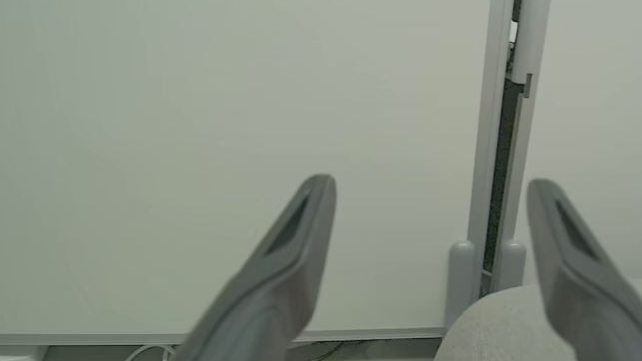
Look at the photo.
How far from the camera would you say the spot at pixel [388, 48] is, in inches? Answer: 24.5 inches.
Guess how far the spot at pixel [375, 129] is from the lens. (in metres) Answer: 0.665 metres.
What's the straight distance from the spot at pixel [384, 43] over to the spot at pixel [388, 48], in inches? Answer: 0.3 inches.
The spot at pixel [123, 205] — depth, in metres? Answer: 0.743 metres.
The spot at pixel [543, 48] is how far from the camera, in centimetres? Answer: 59.5 centimetres.
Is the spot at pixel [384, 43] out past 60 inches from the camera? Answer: No.
